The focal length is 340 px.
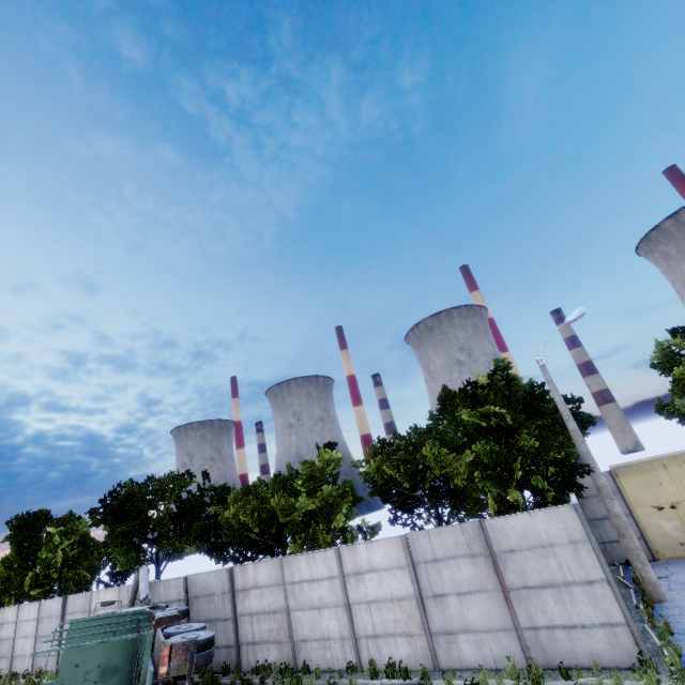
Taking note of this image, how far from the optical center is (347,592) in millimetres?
12453

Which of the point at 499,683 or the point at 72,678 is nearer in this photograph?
the point at 499,683

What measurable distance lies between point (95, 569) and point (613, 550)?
3387cm

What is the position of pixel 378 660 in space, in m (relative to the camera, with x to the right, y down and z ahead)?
(1.19, 10.58, 11.38)

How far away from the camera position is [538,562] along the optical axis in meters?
9.93

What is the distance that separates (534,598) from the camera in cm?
977

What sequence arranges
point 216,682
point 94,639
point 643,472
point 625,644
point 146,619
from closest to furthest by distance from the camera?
1. point 625,644
2. point 146,619
3. point 94,639
4. point 216,682
5. point 643,472

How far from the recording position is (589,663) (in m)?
8.90

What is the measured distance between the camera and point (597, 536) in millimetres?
15805

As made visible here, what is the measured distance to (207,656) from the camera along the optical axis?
9.44m

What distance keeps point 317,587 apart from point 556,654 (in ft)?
25.4

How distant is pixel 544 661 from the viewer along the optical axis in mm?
9336

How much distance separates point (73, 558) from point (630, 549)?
35.2 metres

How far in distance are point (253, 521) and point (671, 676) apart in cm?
1650

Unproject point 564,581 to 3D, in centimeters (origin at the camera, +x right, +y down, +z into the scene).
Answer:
(619, 666, 954)

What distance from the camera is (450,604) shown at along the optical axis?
35.7 ft

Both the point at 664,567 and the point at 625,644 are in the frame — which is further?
the point at 664,567

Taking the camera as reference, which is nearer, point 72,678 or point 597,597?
point 597,597

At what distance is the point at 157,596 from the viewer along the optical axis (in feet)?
55.1

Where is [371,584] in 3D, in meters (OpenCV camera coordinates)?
(1.04, 8.56, 12.09)

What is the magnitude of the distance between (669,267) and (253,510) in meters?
102

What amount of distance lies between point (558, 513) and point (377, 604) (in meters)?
6.77

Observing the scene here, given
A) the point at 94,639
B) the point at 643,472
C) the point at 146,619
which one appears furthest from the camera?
the point at 643,472
